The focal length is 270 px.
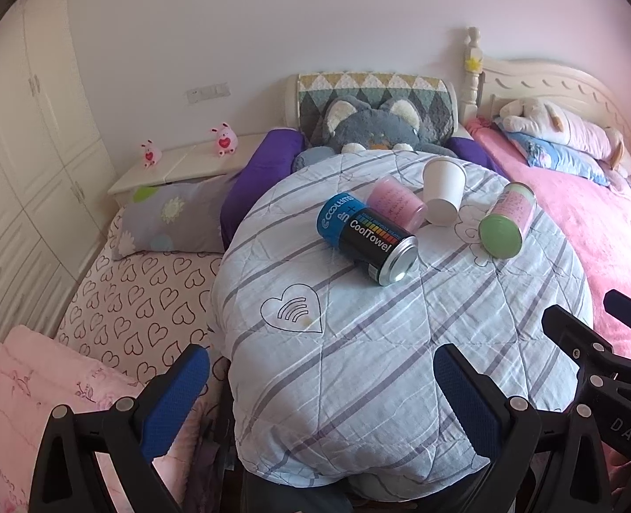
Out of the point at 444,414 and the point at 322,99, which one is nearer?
the point at 444,414

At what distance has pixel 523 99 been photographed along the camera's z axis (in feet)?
2.83

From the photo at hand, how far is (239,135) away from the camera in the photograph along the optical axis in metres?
1.34

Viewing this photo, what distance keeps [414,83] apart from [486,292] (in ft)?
3.49

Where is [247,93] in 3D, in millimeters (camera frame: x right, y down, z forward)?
(-347, -837, 1176)

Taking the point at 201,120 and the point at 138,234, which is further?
the point at 201,120

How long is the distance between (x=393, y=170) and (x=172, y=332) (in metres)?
0.79

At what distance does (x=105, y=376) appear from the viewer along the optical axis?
0.48 meters

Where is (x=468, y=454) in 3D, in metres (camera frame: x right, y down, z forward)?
(0.137, 0.176, 0.165)

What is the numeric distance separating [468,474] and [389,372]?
0.492 ft

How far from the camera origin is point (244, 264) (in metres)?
0.34

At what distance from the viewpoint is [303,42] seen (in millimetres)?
975

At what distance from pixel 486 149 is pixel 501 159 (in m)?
0.10

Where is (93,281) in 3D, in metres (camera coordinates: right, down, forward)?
(-1.067, 0.103, 0.975)

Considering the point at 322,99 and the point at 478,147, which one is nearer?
the point at 478,147

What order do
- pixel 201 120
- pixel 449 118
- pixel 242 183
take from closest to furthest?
pixel 242 183, pixel 449 118, pixel 201 120

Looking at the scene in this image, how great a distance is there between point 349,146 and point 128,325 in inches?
41.14

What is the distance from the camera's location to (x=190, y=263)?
966mm

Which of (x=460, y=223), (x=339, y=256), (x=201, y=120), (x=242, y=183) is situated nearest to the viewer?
(x=339, y=256)

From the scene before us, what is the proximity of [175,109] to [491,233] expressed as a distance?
161.7 centimetres

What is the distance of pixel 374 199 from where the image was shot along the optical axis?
0.34 meters

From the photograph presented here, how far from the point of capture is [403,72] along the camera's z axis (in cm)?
101.0

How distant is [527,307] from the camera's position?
0.25 meters
